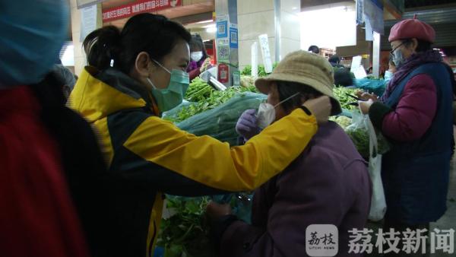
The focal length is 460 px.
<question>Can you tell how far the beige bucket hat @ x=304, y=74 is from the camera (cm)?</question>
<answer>Its depth is about 131.4cm.</answer>
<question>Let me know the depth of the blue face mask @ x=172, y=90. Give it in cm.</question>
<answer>Approximately 137.2cm.</answer>
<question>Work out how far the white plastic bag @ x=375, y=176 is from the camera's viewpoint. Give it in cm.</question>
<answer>It's about 178.6cm away.</answer>
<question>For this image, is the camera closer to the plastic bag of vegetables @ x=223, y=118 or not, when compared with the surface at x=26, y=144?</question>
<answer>no</answer>
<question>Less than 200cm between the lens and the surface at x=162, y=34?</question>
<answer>yes</answer>
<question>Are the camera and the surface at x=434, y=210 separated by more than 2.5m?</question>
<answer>no</answer>
